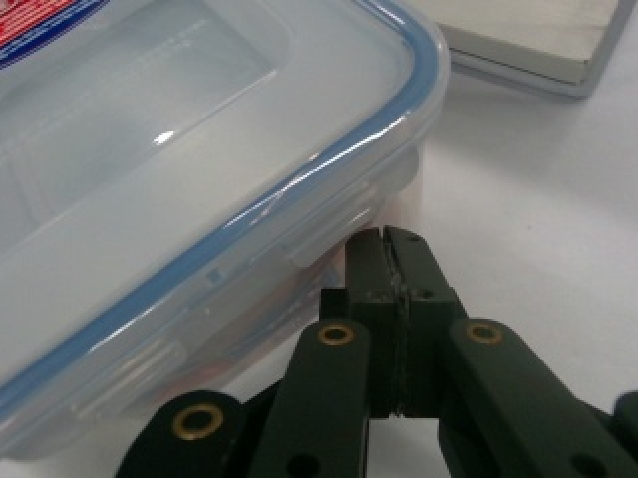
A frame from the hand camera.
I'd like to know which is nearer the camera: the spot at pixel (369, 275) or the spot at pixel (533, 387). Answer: the spot at pixel (533, 387)
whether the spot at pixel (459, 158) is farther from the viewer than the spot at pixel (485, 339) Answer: yes
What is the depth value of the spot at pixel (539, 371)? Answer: 6.0 centimetres
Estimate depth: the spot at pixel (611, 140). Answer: 13.7 centimetres
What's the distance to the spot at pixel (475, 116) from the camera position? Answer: 15.3 centimetres
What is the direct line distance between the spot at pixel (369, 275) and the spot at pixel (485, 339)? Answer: 2.7 centimetres
